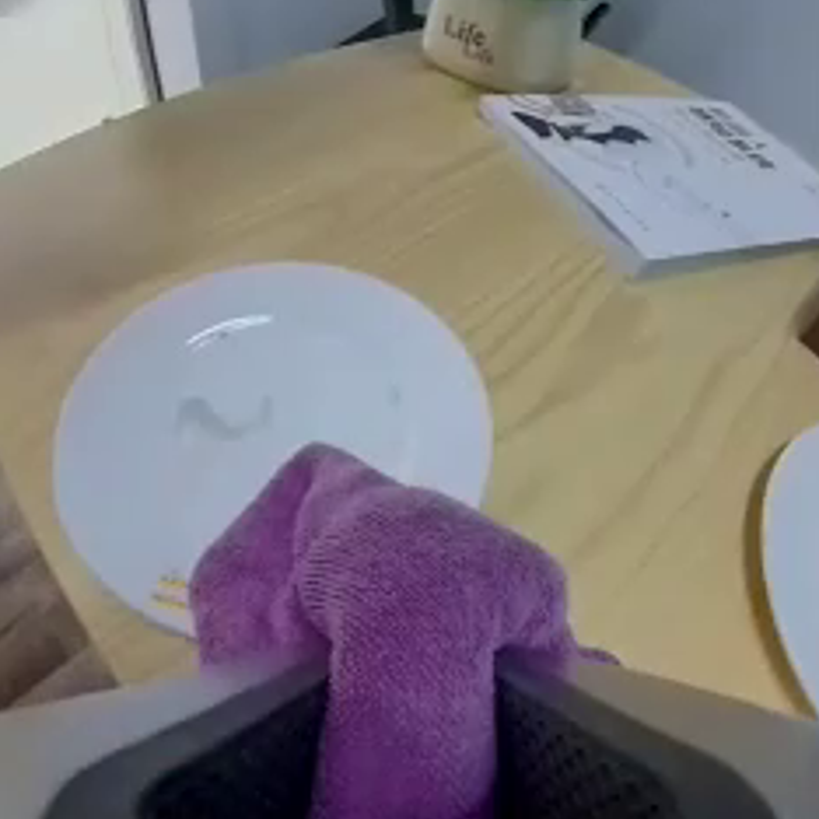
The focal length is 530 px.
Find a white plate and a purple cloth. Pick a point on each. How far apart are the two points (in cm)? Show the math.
White plate: at (246, 365), depth ≈ 19.9 cm
Purple cloth: at (355, 565), depth ≈ 10.1 cm
Difference in the image plane ≈ 7.2 cm
Depth difference = 19.9 - 10.1 = 9.8 cm
Distance = √(difference in the image plane² + depth difference²) = √(7.2² + 9.8²) = 12.2 cm
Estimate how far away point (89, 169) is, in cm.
27.9
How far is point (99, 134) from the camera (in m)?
0.304
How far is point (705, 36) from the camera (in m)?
1.144
